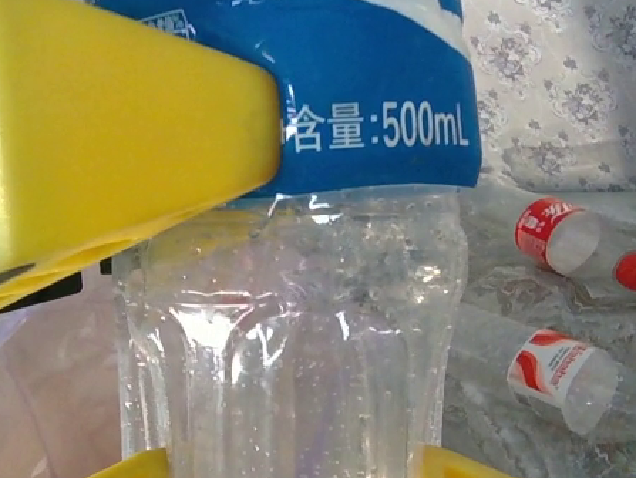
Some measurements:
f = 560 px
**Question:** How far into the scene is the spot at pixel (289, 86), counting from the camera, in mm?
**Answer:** The camera is 75mm from the spot at pixel (289, 86).

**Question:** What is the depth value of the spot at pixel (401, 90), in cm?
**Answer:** Its depth is about 7.7cm.

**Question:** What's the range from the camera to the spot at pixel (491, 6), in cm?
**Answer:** About 56.4cm from the camera.

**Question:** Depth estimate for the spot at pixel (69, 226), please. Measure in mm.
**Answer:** 60mm, roughly.

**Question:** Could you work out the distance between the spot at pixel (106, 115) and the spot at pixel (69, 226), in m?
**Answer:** My estimate is 0.013m.

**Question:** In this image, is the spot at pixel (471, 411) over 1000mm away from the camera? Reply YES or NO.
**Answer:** NO.

